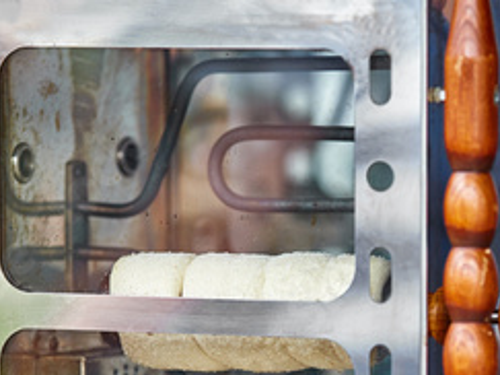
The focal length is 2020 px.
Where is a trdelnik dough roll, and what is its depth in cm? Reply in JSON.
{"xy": [241, 289], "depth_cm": 114.4}
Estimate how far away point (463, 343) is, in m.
1.08
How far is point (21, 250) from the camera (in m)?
1.17
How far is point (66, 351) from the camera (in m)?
1.19
